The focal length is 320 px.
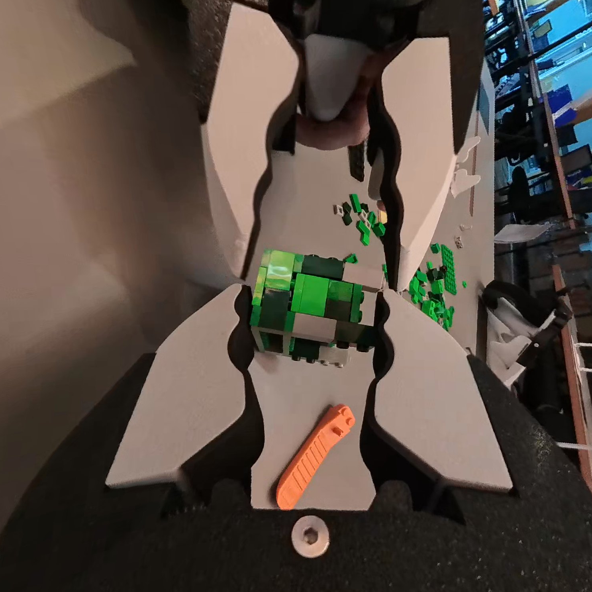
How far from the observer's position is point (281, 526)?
0.048 metres

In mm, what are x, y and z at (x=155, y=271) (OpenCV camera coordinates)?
(-62, -10, 149)

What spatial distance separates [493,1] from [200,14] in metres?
2.908

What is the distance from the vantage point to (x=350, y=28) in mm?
128

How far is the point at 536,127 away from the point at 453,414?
3793mm

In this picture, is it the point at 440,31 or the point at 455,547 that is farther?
the point at 440,31

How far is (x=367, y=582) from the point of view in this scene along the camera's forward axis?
0.042 metres

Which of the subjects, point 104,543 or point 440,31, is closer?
point 104,543

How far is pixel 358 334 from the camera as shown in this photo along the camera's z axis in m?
0.121

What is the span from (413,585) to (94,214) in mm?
155

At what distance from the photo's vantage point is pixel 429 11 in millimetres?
118

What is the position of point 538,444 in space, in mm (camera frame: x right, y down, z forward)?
(51, 31, 63)

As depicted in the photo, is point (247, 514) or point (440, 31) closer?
point (247, 514)

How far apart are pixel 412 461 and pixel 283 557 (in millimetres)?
31

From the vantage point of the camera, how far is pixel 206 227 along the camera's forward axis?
6.81 inches

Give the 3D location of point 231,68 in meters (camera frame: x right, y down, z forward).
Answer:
(-0.022, -0.078, 0.118)

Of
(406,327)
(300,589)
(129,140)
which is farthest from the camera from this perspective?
(129,140)

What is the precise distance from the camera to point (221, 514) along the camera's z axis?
0.165 feet

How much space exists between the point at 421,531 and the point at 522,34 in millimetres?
5792

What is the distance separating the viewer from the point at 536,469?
58 millimetres

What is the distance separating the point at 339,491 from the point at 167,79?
25.7 centimetres

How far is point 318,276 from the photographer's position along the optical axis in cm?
12.8

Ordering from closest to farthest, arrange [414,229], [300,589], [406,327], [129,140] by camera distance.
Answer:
[300,589], [406,327], [414,229], [129,140]
